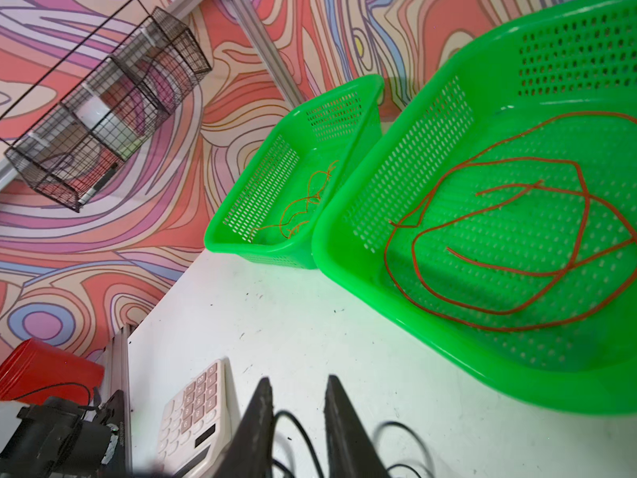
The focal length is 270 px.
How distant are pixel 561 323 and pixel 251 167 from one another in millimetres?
511

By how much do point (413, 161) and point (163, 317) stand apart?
0.586 m

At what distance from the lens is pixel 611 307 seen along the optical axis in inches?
8.87

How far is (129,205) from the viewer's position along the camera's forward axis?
23.80 inches

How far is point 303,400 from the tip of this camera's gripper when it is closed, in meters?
0.243

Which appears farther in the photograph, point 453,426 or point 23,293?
point 23,293

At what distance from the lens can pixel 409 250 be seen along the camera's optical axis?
35.0 cm

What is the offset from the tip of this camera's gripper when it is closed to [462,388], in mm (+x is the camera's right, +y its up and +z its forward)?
(130, -70, 147)

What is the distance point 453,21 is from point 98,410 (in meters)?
0.838

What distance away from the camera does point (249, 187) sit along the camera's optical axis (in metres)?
0.548

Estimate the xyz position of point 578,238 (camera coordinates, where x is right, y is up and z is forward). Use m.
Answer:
(0.228, 0.000, 0.256)

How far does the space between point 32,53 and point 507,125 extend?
80.3cm

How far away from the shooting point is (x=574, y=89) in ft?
1.129

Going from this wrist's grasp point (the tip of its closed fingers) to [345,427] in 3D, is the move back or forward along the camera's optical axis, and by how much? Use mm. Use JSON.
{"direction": "back", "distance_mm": 21}

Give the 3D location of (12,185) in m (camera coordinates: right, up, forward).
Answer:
(-0.601, 0.097, 0.475)

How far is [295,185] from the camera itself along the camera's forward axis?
1.957 feet

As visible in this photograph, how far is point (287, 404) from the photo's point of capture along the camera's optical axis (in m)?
0.312

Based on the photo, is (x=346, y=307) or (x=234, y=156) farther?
(x=234, y=156)

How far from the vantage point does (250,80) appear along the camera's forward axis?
2.270 feet

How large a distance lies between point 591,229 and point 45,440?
66.2 cm

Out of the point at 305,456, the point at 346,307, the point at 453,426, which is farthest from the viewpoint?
the point at 346,307

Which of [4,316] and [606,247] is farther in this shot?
[4,316]

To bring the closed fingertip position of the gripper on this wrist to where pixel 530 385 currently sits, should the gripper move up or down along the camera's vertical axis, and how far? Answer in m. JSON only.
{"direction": "down", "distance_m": 0.020}

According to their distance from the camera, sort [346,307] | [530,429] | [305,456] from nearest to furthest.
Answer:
1. [530,429]
2. [305,456]
3. [346,307]

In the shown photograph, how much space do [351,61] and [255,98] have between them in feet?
0.922

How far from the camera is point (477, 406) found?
0.230 meters

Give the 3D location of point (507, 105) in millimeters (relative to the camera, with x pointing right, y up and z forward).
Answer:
(264, 175, 400)
